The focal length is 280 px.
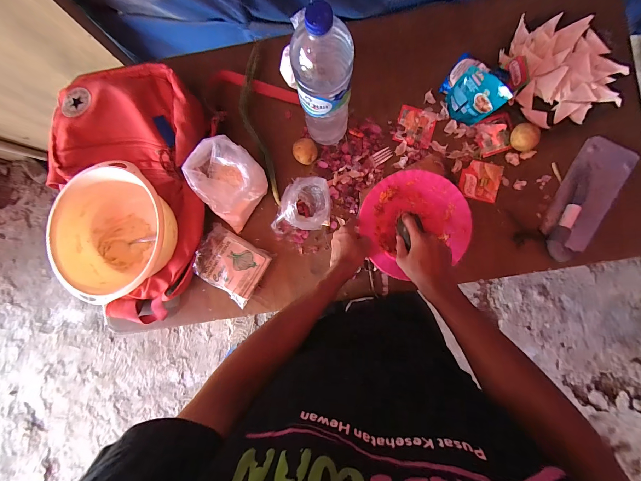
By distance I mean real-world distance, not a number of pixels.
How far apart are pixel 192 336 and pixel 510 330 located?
1.528m

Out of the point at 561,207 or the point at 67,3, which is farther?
the point at 67,3

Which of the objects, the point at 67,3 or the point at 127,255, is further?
the point at 67,3

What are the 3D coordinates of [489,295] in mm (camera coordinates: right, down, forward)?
(810, 264, 1355)

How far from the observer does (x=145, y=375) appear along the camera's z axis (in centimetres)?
142.2

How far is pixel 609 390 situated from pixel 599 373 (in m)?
0.086

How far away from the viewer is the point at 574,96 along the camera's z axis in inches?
22.63

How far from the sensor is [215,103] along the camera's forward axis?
626 millimetres

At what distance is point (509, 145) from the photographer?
59.5 cm

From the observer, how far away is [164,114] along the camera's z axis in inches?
23.19

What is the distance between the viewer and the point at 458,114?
23.42 inches

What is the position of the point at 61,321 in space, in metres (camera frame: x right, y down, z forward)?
(-1.310, 0.409, 1.430)

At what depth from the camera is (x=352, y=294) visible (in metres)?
0.625

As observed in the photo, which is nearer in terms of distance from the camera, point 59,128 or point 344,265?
point 344,265

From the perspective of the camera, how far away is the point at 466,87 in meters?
0.549

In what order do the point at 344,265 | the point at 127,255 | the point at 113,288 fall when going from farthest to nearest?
the point at 127,255 → the point at 113,288 → the point at 344,265

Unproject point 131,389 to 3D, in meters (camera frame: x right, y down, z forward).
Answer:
(-0.965, 0.761, 1.439)

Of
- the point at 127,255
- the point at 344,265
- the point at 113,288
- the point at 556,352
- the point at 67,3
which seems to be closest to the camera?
the point at 344,265

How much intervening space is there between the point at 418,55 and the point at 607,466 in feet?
2.364

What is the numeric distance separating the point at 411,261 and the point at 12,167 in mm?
1915

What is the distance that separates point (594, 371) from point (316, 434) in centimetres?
175.2

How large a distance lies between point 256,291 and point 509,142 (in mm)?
635

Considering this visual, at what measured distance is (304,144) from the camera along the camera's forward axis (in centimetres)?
59.0
